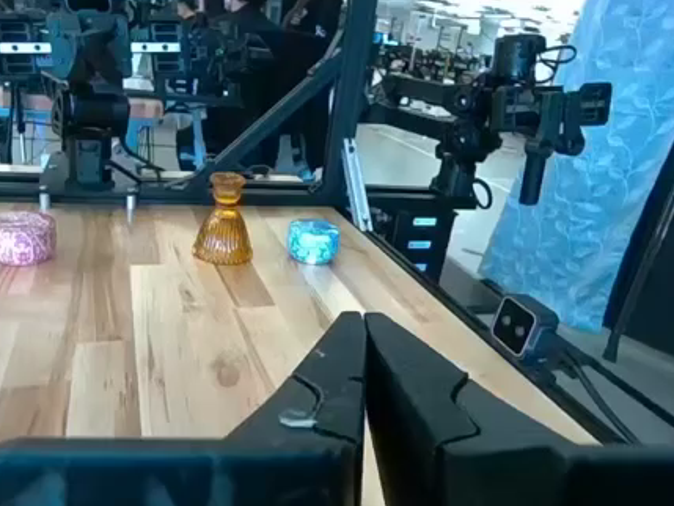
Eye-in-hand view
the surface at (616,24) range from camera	81 inches
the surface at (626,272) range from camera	88 inches
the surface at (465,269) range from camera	91 inches
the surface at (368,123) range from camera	39 inches
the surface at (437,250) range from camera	37 inches
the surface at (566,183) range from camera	84 inches
